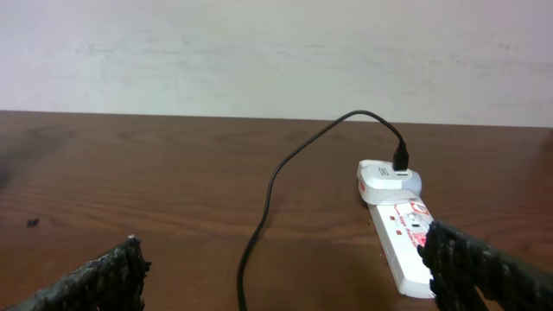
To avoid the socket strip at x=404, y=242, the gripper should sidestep left.
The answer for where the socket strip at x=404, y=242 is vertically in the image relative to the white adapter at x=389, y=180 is down.
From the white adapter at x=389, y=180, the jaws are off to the left as seen in the photo.
